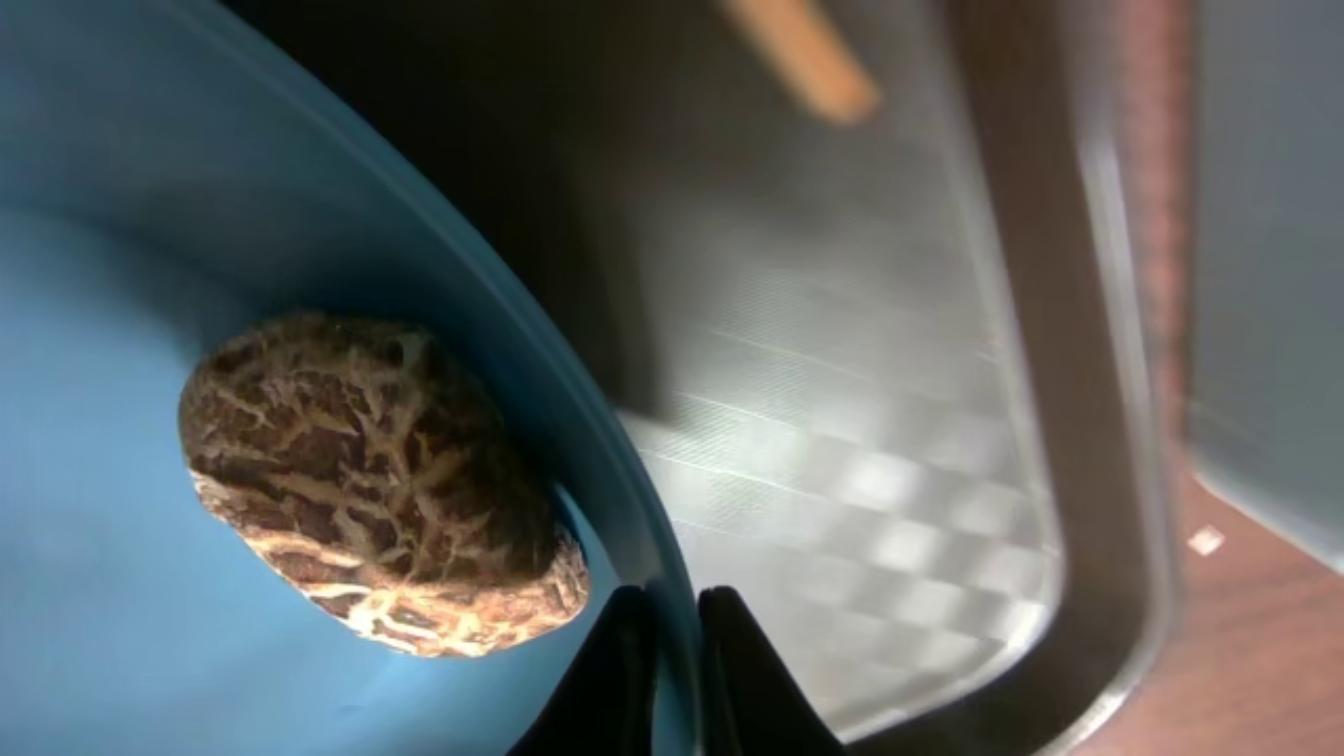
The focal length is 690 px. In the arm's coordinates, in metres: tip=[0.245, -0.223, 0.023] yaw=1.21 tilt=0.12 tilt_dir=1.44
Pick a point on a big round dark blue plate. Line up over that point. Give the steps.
Big round dark blue plate: pixel (127, 276)
Spot straight below the gripper: (670, 620)
Gap right in the image: about -0.074 m
Gap up in the image: about 0.043 m
Image right, in the arm's axes = (cos(yaw), sin(yaw)) = (cos(1.21), sin(1.21)) = (0.353, 0.936)
Image up, in the arm's axes = (-sin(yaw), cos(yaw)) = (-0.936, 0.353)
Move = gap right * image right + gap up * image up = -0.074 * (0.353, 0.936) + 0.043 * (-0.936, 0.353) = (-0.066, -0.054) m
New position = tip + move = (0.245, -0.223) + (-0.066, -0.054) = (0.179, -0.277) m
Length of the move = sqrt((-0.066)^2 + (-0.054)^2) = 0.085 m
Lined up before moving (within 0.02 m)? 0.085 >= 0.02, so no
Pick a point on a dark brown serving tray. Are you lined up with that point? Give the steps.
Dark brown serving tray: pixel (883, 423)
Spot straight below the gripper: (670, 620)
Gap right in the image: about 0.041 m
Gap up in the image: about 0.014 m
Image right, in the arm's axes = (cos(yaw), sin(yaw)) = (cos(1.21), sin(1.21)) = (0.353, 0.936)
Image up, in the arm's axes = (-sin(yaw), cos(yaw)) = (-0.936, 0.353)
Move = gap right * image right + gap up * image up = 0.041 * (0.353, 0.936) + 0.014 * (-0.936, 0.353) = (0.001, 0.043) m
New position = tip + move = (0.245, -0.223) + (0.001, 0.043) = (0.246, -0.180) m
Length of the move = sqrt(0.001^2 + 0.043^2) = 0.043 m
Lined up (within 0.02 m)? 0.043 >= 0.02, so no
